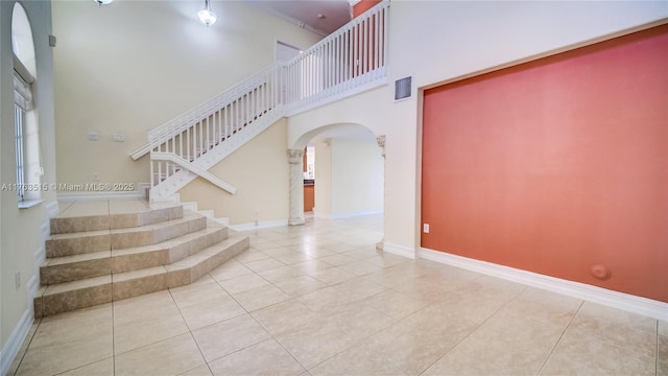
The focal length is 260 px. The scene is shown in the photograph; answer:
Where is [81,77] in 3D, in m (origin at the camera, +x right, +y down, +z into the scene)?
(-4.23, -1.85, 4.44)

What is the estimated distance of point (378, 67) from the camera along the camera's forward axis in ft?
13.6

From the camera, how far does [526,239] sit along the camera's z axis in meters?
2.83

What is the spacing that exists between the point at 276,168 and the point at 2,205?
447 cm

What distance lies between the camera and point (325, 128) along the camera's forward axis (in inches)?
212

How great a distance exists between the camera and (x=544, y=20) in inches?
99.1

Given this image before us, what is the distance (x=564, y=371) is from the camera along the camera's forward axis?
5.13 ft

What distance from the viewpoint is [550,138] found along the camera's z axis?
8.70ft

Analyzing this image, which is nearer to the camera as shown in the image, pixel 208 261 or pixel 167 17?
pixel 208 261

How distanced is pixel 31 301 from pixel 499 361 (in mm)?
3315

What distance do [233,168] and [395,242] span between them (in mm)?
3448

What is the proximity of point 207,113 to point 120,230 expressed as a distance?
288cm

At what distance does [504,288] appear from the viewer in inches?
107

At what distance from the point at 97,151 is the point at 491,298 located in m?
6.20

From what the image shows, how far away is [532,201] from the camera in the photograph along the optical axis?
9.12 feet

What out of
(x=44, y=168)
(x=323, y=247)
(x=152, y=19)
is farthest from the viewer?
(x=152, y=19)

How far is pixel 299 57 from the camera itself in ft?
18.8

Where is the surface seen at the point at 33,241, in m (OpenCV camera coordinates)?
(-2.41, 0.43, 2.12)

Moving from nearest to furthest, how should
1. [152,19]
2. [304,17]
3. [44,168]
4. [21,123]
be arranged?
[21,123] → [44,168] → [152,19] → [304,17]

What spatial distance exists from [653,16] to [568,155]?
1.14m

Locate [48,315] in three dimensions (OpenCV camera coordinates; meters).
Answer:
(-2.24, 1.00, 2.08)

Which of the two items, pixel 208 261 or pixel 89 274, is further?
pixel 208 261

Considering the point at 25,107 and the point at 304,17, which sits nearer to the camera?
the point at 25,107
